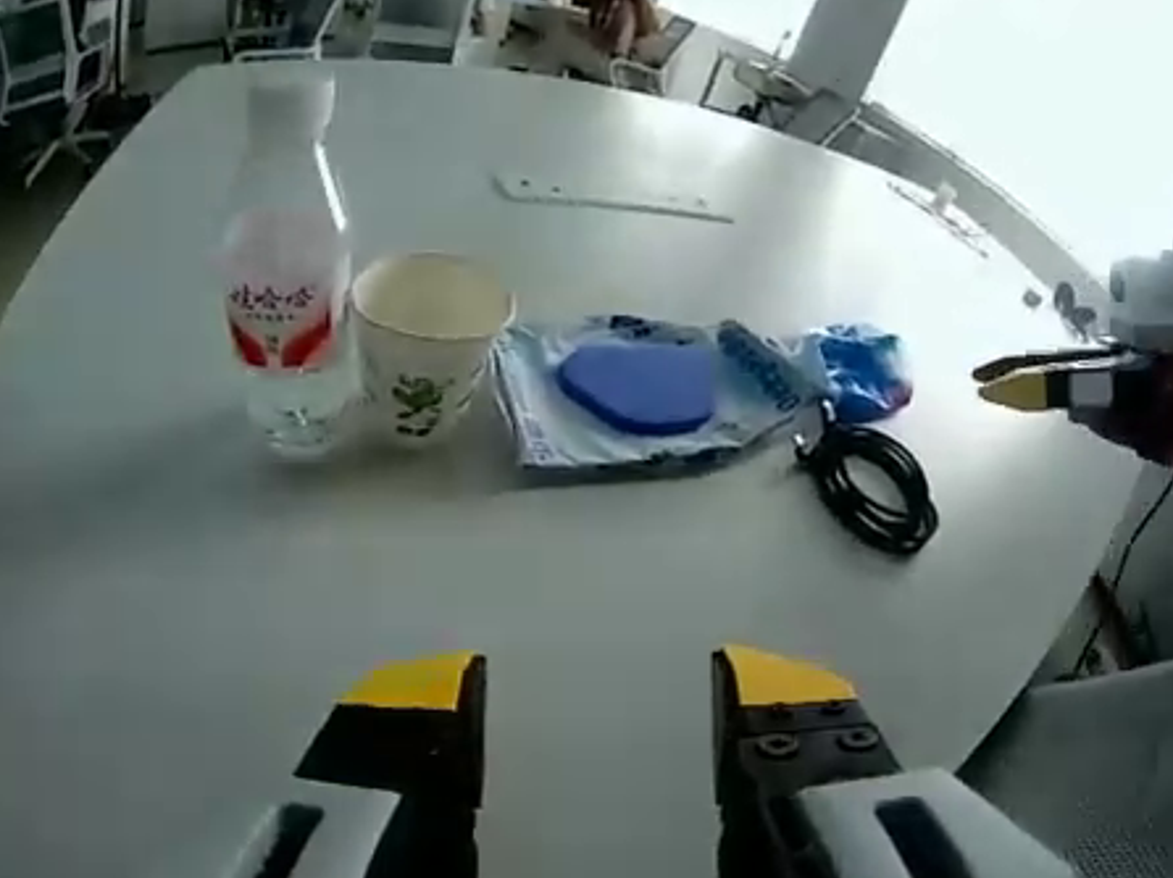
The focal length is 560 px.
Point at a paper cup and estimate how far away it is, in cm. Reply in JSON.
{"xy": [430, 311], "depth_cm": 26.0}
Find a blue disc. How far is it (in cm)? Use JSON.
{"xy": [645, 390], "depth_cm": 34.1}
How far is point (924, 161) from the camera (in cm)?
217.6
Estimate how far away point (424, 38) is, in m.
1.94
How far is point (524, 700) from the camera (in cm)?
20.3
